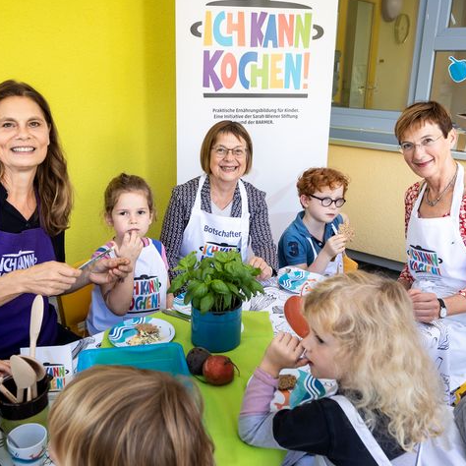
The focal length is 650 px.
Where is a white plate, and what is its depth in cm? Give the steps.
Position in the image: (131, 331)
Edge pixels: (108, 333), (173, 327)
Span in pixels = √((173 - 108)² + (333 - 327)²) = 65 px
True span ≈ 16.9 cm
Distance from the camera = focal length × true span / span in pixels = 650 × 16.9 / 65 = 169.0 cm
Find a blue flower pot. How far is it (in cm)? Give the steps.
Position in the image: (216, 329)
Edge pixels: (191, 329), (240, 330)
Span in pixels = √((240 - 191)² + (330 - 329)²) = 49 px
True span ≈ 12.0 cm
Distance from the camera = focal length × true span / span in pixels = 650 × 12.0 / 49 = 159.2 cm
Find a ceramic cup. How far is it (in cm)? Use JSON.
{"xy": [17, 411], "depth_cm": 124.3}
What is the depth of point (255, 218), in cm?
248.5
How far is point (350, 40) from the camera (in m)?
4.33
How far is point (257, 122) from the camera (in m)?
2.98
